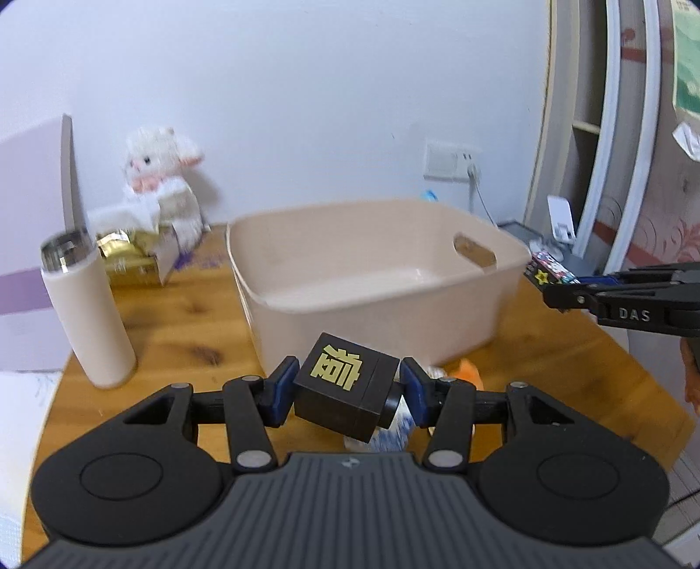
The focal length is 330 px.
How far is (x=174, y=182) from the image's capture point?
47.3 cm

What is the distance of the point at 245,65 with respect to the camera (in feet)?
1.63

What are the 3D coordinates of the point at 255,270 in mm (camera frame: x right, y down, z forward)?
(-114, -17, 383)

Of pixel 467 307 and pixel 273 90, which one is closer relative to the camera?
pixel 467 307

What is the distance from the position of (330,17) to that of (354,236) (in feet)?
1.56

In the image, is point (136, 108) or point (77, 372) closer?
point (77, 372)

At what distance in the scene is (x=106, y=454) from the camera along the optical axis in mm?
49

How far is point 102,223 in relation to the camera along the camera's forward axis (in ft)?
1.27

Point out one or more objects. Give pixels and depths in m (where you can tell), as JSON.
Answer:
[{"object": "gold foil packet", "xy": [127, 258], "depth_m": 0.400}, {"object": "round wooden table", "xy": [175, 315], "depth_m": 0.373}, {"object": "pink collar", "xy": [146, 184], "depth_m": 0.451}, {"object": "steel cap", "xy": [66, 251]}]

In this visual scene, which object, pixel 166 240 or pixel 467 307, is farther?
pixel 166 240

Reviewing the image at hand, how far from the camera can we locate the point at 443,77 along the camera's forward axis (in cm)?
61.9

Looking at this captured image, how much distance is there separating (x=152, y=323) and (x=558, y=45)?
1158 millimetres

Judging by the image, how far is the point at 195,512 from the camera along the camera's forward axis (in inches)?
1.62

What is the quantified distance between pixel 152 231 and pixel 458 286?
430 mm

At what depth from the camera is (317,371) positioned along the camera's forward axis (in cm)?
13.1

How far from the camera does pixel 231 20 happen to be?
1.427ft

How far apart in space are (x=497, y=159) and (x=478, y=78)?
9.13 inches

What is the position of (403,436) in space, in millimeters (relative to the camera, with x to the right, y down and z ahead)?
(41, 117, 230)
